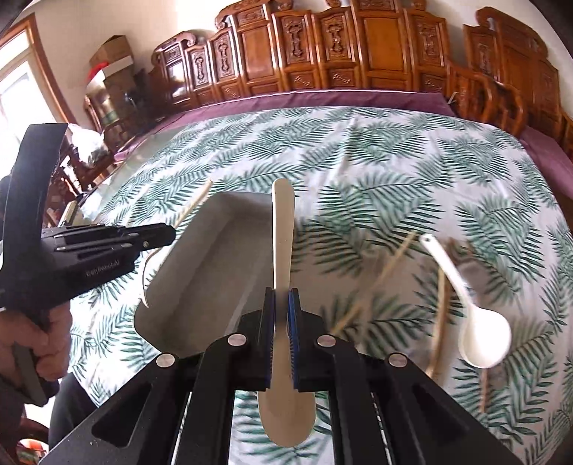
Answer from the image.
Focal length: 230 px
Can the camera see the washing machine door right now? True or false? false
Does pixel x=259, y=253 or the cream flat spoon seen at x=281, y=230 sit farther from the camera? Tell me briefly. The more distant is pixel x=259, y=253.
